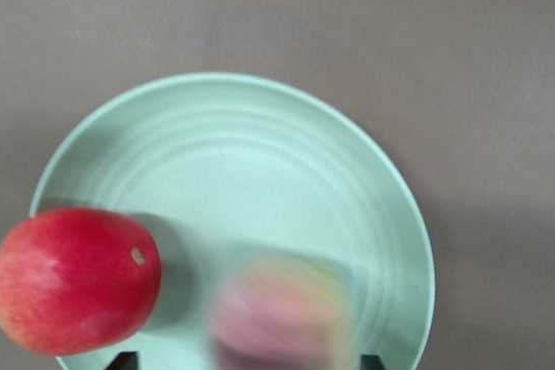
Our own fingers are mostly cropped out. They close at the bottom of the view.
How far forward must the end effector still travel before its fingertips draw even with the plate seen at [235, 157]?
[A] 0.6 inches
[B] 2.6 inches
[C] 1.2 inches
B

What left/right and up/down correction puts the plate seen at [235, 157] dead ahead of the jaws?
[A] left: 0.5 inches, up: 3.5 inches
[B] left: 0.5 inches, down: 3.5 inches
A

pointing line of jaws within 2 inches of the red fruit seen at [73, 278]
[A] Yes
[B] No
B

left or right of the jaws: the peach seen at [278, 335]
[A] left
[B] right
B

